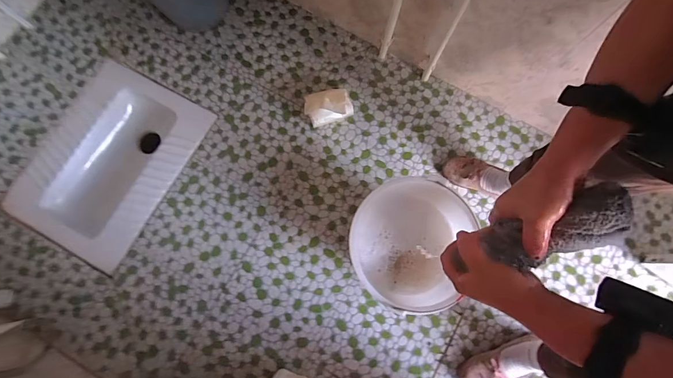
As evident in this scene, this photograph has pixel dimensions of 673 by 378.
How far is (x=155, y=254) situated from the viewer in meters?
0.982

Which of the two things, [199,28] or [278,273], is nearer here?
[278,273]

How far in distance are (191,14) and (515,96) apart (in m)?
1.000

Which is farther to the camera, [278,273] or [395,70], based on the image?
[395,70]

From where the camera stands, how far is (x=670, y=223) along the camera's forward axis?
1011 millimetres

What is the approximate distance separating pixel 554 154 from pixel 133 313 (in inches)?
41.25

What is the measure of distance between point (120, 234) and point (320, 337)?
64.2cm

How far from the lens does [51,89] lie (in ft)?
3.461

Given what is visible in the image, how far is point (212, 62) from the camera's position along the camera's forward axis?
3.609 ft

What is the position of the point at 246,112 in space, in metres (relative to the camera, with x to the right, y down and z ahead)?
(-0.282, -0.240, 1.073)

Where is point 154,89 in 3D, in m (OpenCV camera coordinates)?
(-0.572, -0.313, 1.076)

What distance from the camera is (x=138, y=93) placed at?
1.067 m

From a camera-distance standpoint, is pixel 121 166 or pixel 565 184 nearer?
pixel 565 184

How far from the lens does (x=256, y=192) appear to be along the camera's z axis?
1.015 m

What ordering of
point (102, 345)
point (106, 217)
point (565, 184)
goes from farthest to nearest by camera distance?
1. point (106, 217)
2. point (102, 345)
3. point (565, 184)

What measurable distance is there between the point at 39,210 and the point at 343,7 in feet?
3.519

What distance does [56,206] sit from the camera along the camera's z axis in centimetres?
101.0

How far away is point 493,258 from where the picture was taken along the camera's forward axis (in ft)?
1.296

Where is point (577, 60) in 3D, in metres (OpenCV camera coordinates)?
(0.544, -0.292, 0.782)

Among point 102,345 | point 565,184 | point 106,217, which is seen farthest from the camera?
point 106,217

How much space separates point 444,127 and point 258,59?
625 millimetres

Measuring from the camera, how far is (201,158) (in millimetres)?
1040

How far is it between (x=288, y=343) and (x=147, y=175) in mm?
626
